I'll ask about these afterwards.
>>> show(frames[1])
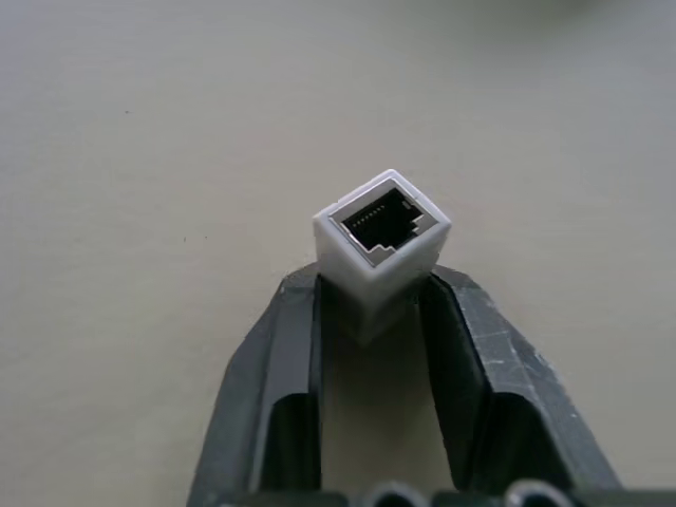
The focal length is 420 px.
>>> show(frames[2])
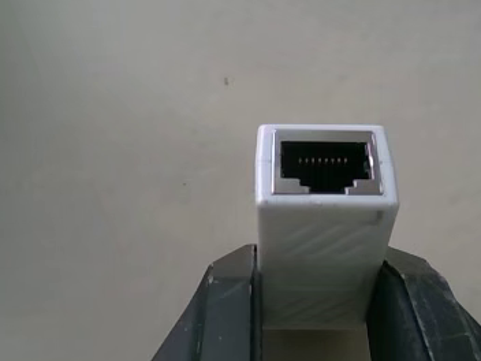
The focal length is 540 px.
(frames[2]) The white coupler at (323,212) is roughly 2 centimeters across.
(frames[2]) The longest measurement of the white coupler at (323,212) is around 4 centimeters.
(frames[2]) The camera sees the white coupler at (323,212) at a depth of 8 centimeters.
